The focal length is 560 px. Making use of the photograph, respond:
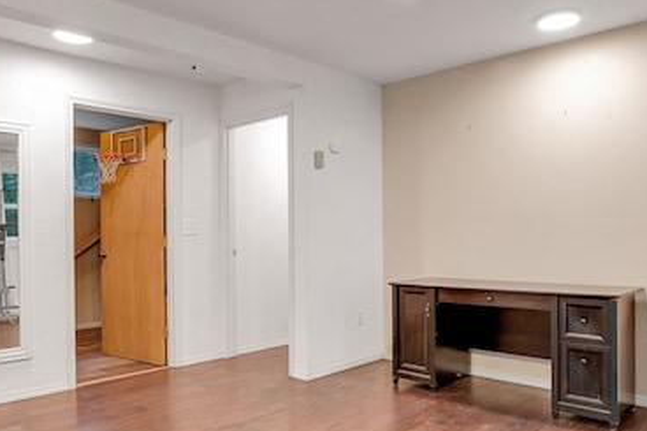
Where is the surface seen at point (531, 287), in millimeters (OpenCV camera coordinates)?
(1315, 458, 3557)

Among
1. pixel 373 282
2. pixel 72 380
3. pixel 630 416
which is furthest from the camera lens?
pixel 373 282

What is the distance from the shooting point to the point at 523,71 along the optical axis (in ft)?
13.2

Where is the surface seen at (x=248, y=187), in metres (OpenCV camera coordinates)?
(-0.72, -0.27, 5.38)

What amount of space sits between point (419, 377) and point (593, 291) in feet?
4.24

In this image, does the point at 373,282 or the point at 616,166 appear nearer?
the point at 616,166

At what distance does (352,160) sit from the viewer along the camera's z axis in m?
4.64

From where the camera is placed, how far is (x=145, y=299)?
4.84 metres

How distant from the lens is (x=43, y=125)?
392cm

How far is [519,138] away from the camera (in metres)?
4.04

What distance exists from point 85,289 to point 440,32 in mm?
4266

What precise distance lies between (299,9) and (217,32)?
2.14 ft

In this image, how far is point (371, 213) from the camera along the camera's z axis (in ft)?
15.8

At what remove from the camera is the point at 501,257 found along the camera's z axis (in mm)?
4121

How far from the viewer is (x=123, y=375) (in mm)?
4393

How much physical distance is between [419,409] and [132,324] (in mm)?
2709

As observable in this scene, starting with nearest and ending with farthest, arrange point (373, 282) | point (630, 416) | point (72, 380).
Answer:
point (630, 416) → point (72, 380) → point (373, 282)

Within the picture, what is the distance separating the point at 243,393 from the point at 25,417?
135cm

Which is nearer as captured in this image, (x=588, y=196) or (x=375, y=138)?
(x=588, y=196)

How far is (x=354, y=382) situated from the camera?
4.12 metres

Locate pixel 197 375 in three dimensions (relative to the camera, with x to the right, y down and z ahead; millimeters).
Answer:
(-994, 1264, 4382)

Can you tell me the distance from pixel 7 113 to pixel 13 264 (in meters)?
1.02
